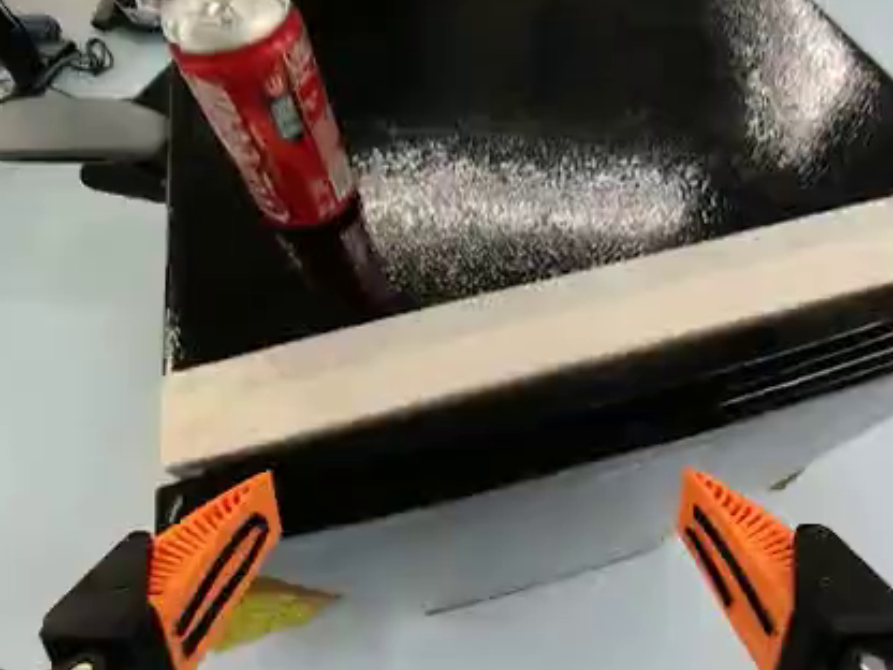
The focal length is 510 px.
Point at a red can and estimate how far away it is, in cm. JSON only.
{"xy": [237, 35], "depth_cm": 21.3}
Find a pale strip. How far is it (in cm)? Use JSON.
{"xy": [400, 363], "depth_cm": 25.3}
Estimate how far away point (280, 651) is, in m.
0.927
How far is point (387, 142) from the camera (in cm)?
33.9
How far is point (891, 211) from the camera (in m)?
0.281
